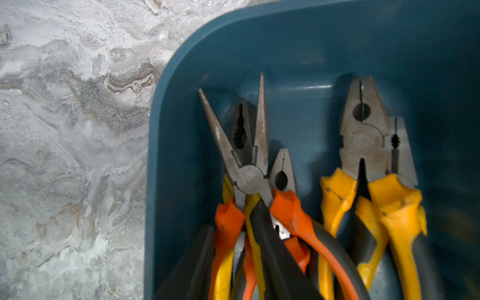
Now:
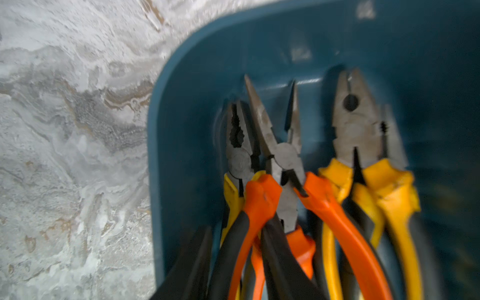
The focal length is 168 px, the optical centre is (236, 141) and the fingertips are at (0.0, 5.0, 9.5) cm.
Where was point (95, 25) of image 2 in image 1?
[97, 15]
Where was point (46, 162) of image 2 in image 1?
[54, 150]
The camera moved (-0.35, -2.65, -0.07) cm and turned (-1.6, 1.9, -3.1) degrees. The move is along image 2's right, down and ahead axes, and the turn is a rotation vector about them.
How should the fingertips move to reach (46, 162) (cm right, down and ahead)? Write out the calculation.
In image 1: (54, 150)
Lens distortion: small
Without the rotation = (54, 150) rotated by (1.6, -1.9, 3.1) degrees = (41, 135)
Disparity in y = 135 − 162 = -27 px
Pixels from centre = 135 − 141 = -6 px
Depth = (focal length × move down − pixels from centre × move ahead) / disparity = (168 × (-2.65) − (-6) × (-0.07)) / (-27) = (-445.2 − 0.42) / (-27) = -445.62 / (-27) = 16.5 cm
Right of the camera ≈ -18.8 cm
Down from the camera ≈ 2.0 cm
From the fingertips = (right, down, depth) − fingertips = (-18.8, 2.0, 16.5) − (0.0, 5.0, 9.5) = (-18.8, -3.0, 7.0) cm
Between the fingers? no
